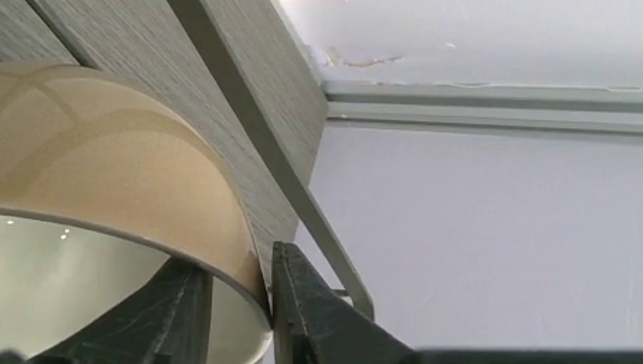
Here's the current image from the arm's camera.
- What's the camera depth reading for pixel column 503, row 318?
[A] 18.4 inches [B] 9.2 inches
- [A] 18.4 inches
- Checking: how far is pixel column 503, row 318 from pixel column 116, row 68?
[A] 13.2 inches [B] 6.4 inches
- [A] 13.2 inches
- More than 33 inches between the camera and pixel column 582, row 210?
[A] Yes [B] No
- [B] No
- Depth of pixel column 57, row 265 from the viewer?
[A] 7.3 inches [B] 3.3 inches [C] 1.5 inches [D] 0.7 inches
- [A] 7.3 inches
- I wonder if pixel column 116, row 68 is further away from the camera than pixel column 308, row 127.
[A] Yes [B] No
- [B] No
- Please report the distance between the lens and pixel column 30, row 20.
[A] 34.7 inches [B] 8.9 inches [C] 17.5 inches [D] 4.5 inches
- [B] 8.9 inches
